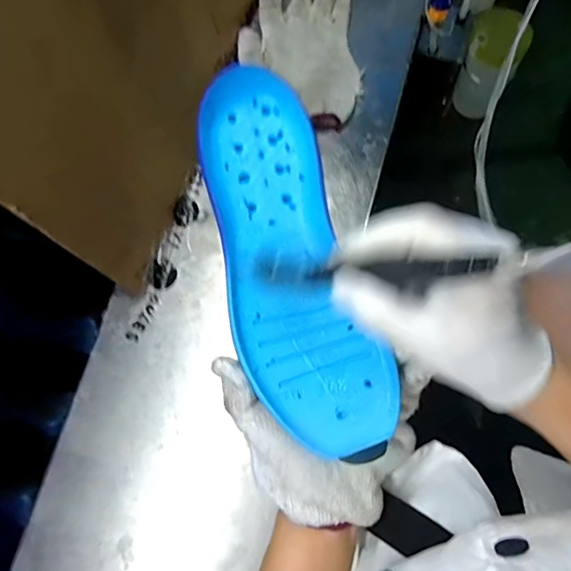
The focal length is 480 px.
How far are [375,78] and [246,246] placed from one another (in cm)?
37.4

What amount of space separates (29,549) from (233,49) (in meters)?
0.581

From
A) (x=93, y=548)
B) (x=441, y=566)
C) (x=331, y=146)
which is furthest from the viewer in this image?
(x=331, y=146)

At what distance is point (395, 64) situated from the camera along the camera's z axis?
0.596 metres

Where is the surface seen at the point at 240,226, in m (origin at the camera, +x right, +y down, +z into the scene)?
(-0.029, -0.039, 0.332)

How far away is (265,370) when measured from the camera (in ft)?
1.034

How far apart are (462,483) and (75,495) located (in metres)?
0.379

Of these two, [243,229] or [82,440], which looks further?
[82,440]

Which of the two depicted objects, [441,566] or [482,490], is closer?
[441,566]

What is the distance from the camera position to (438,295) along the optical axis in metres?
0.246

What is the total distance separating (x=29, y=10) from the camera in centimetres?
31.9

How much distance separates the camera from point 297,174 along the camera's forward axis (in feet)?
1.102

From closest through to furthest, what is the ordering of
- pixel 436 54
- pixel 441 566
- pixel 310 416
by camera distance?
pixel 441 566 < pixel 310 416 < pixel 436 54

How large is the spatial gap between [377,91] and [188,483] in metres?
0.490

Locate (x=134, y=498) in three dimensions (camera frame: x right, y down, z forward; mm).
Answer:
(-152, 217, 485)

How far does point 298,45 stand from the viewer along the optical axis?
583 mm

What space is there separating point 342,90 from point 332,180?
0.111 metres

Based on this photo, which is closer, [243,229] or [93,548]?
[243,229]

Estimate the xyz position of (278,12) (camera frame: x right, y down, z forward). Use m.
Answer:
(-0.005, -0.319, 0.593)

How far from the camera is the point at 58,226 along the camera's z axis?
0.396 meters

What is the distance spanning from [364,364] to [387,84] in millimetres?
405

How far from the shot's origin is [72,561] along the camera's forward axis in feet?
1.551

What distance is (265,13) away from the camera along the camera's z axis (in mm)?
593
